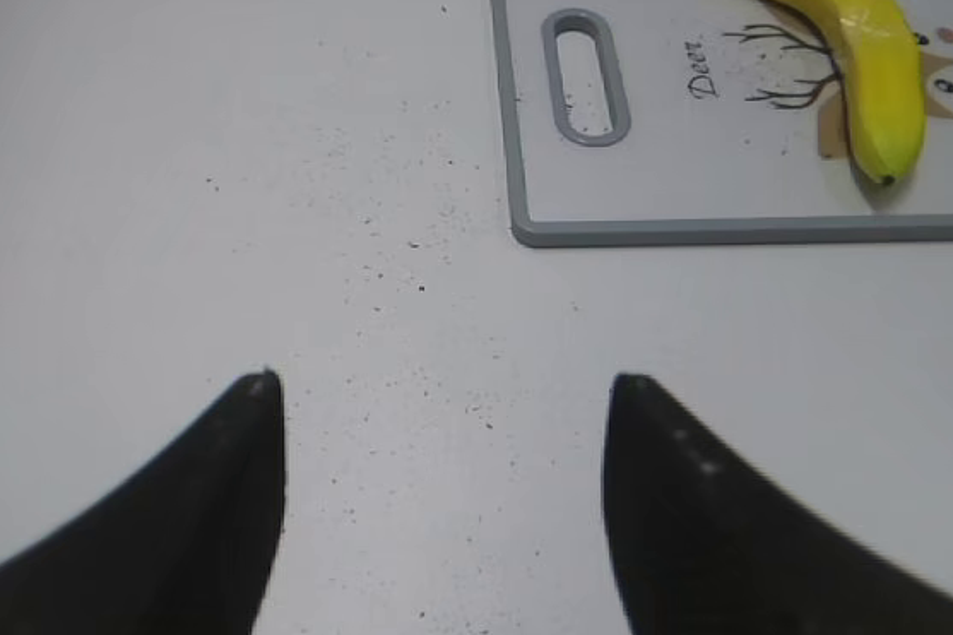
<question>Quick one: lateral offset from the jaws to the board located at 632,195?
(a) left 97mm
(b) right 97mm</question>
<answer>b</answer>
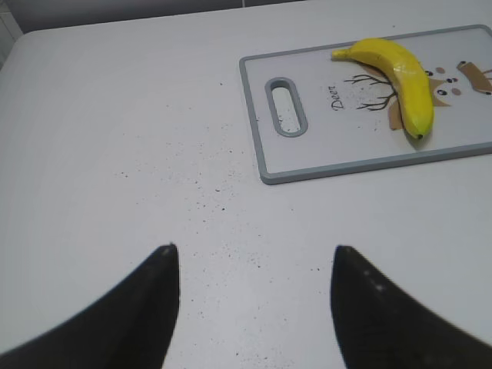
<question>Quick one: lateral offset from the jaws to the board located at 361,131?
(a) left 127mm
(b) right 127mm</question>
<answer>b</answer>
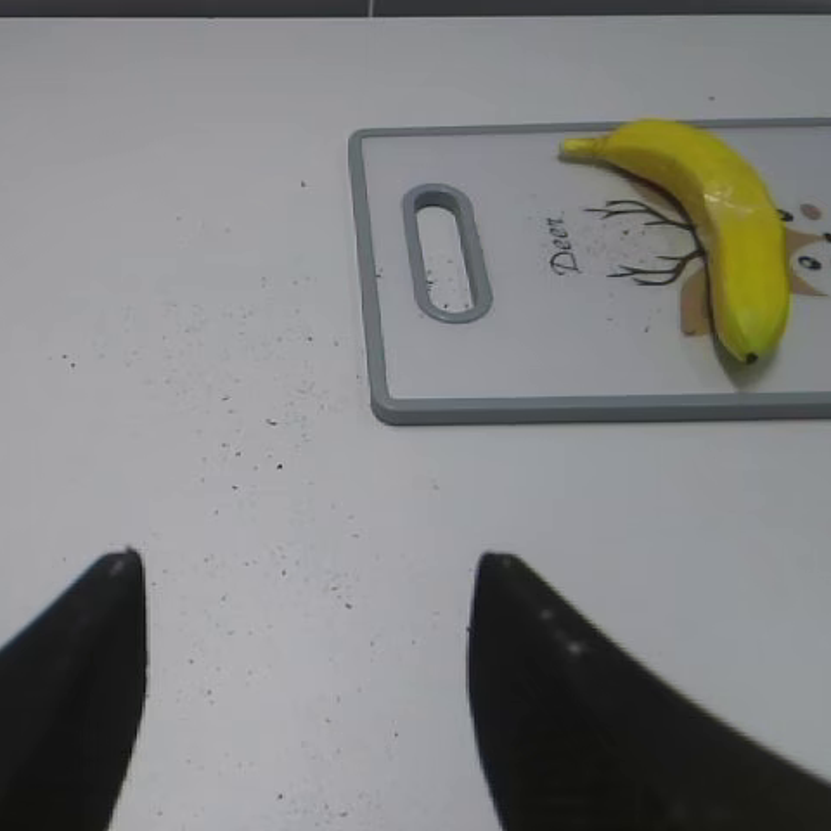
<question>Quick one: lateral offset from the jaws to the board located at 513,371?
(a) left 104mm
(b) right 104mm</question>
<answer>b</answer>
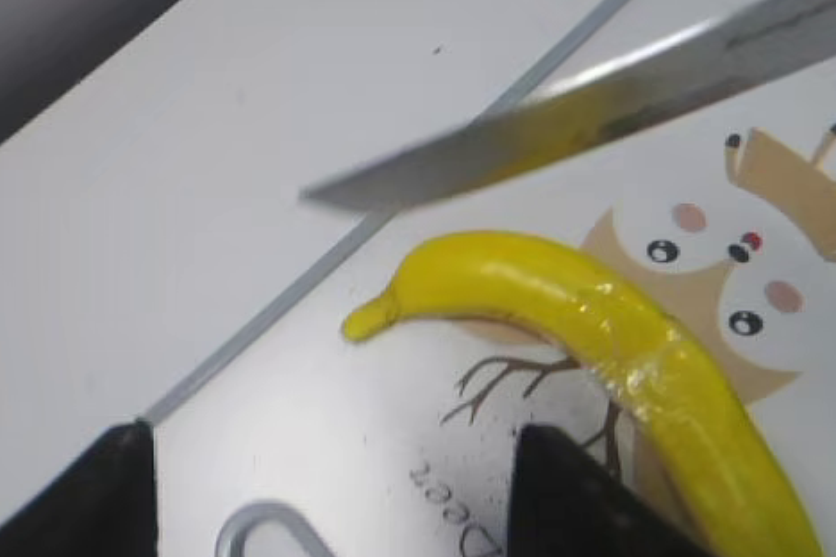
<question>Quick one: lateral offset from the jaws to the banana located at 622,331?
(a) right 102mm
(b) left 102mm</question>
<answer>a</answer>
